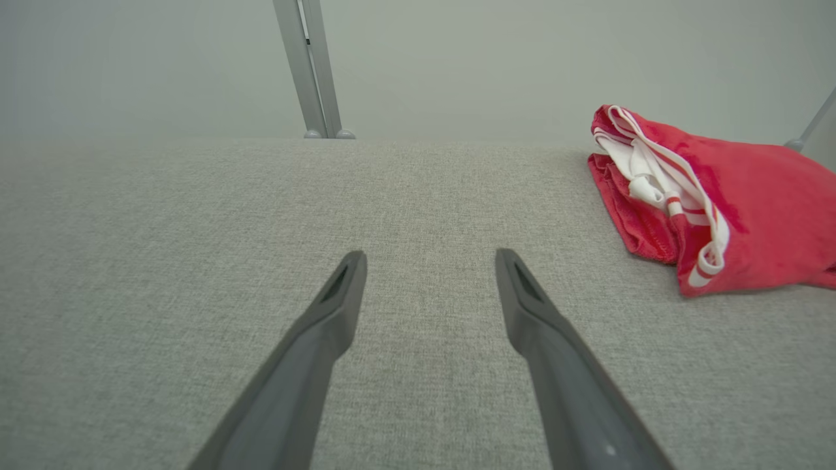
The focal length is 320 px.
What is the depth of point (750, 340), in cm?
14.8
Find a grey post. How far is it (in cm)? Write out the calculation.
Location: (307, 66)
Endpoints: (291, 74), (329, 65)
Apparent span = √((329 − 291)² + (74 − 65)²) = 39 px
Physical span ≈ 7.5 cm
Distance = focal length × physical span / apparent span = 320 × 7.5 / 39 = 61.5 cm
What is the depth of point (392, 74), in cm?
58.3
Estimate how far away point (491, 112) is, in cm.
61.6
